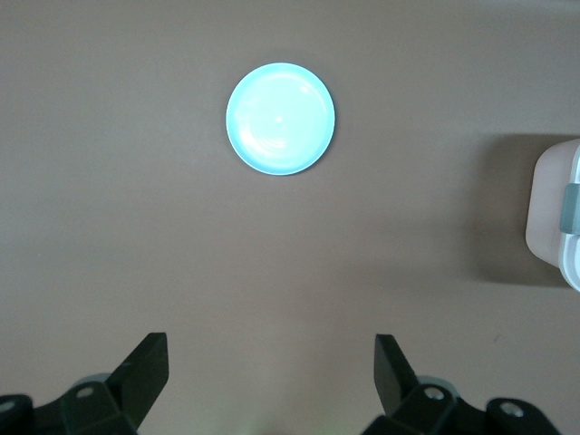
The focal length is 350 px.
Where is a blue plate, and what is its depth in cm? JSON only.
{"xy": [281, 108], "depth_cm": 60.5}
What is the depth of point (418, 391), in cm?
10.9
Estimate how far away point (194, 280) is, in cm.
66.6
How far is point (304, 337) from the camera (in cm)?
66.3
